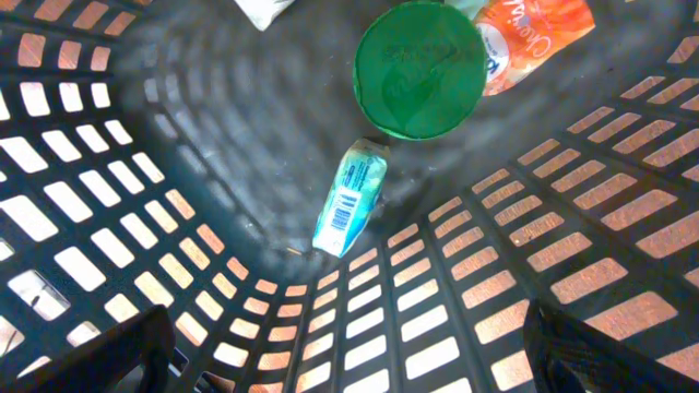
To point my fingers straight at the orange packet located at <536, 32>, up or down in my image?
up

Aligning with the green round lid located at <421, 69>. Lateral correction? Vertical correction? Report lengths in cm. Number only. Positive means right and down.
[+3.5, -5.2]

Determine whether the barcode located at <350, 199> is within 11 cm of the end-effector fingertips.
No.

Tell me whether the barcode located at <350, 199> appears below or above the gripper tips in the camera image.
Above.

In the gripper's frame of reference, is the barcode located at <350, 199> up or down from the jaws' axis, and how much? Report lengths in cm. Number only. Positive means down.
+2.9

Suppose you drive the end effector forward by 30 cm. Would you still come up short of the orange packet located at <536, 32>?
No.

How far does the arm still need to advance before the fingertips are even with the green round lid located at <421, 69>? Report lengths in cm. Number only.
11.2

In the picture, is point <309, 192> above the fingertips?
Yes.

